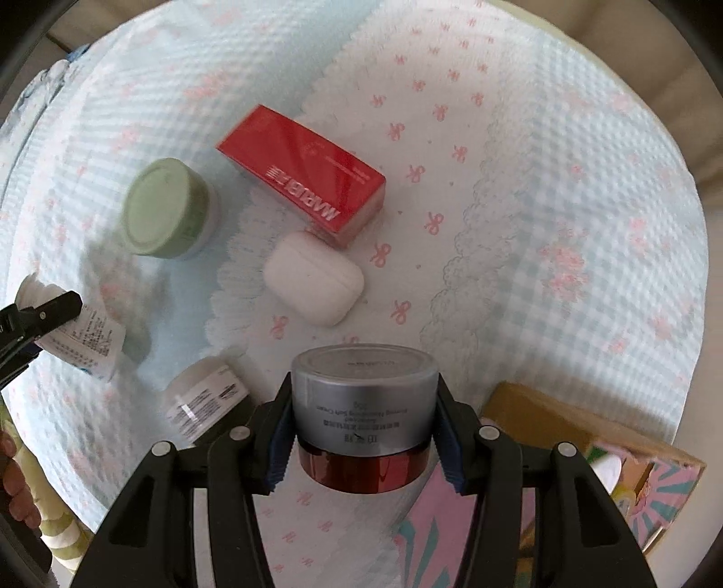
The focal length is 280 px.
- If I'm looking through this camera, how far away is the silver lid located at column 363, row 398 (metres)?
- 0.080 metres
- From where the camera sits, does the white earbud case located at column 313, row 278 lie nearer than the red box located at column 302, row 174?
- nope
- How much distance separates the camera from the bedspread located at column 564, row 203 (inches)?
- 6.4 inches
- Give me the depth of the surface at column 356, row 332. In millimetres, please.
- 168 millimetres
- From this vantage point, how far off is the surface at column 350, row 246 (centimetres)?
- 16.8 centimetres
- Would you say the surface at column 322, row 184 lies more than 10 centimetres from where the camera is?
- yep
